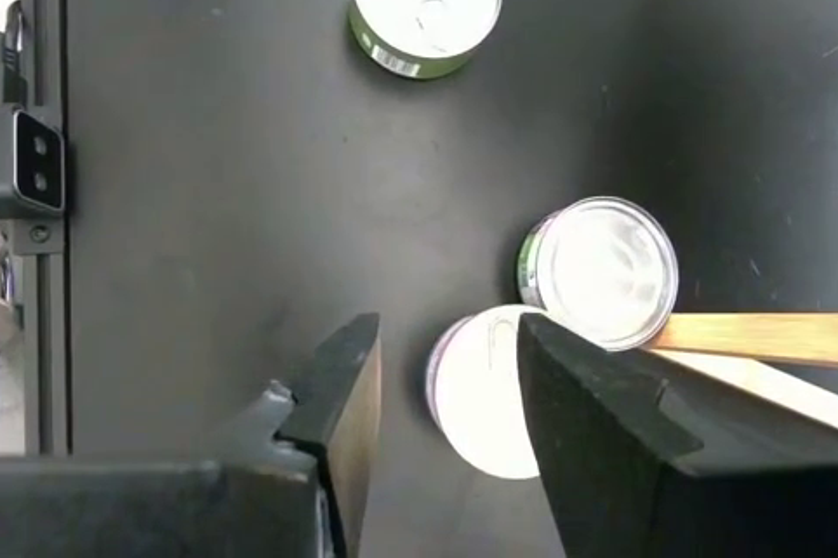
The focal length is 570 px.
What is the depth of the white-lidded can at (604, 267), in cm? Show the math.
Actual size: about 8.6 cm
Edges: (536, 227), (672, 308)
Size in the image = sqrt((672 - 536)^2 + (308 - 227)^2) = 158 px
Distance from the camera = focal length * actual size / size in the image = 570 * 8.6 / 158 = 31.0 cm
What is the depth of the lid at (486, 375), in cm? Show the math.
Actual size: about 7.5 cm
Edges: (485, 471), (488, 311)
Size in the image = sqrt((488 - 485)^2 + (471 - 311)^2) = 160 px
Distance from the camera = focal length * actual size / size in the image = 570 * 7.5 / 160 = 26.7 cm
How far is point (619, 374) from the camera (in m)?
0.076
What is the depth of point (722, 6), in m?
0.385
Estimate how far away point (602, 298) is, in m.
0.307
